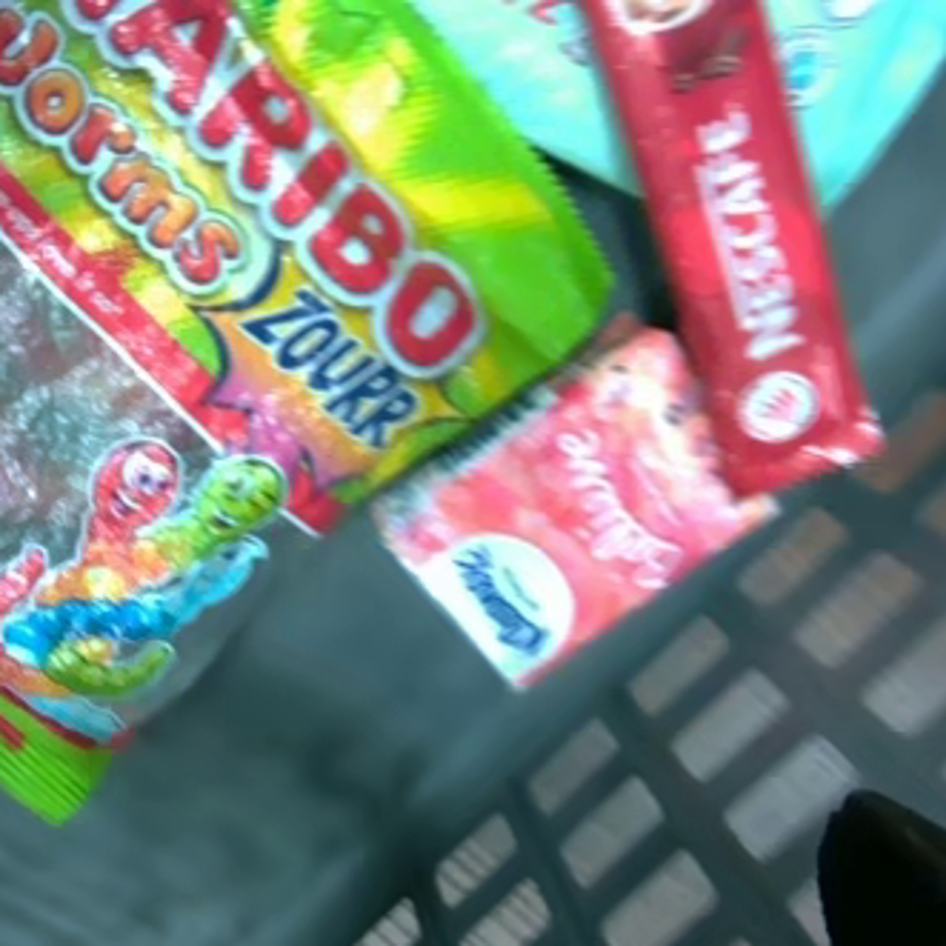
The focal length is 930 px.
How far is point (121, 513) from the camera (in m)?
0.182
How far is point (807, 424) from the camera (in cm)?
18.7
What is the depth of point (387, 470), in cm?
19.4
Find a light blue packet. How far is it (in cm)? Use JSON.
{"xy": [867, 47], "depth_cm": 17.5}
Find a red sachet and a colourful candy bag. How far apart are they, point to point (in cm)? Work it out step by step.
Red sachet: at (690, 55), depth ≈ 16.4 cm
Colourful candy bag: at (170, 258), depth ≈ 17.0 cm
Offset in the image plane ≈ 10.0 cm
Depth offset = 17.0 - 16.4 = 0.6 cm
Distance = sqrt(offset in the image plane^2 + depth offset^2) = sqrt(10.0^2 + 0.6^2) = 10.0 cm
